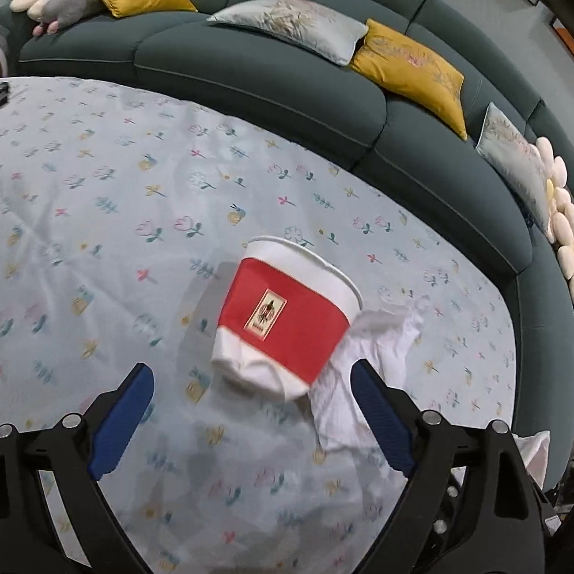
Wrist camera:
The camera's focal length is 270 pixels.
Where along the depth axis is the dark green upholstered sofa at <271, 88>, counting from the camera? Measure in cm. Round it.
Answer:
~52 centimetres
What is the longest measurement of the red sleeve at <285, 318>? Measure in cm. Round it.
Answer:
~7 centimetres
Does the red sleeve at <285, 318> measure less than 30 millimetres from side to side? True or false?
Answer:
False
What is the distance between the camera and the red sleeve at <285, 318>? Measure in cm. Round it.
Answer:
~16 centimetres
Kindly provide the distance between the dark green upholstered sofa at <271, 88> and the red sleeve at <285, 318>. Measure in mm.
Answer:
~613 millimetres
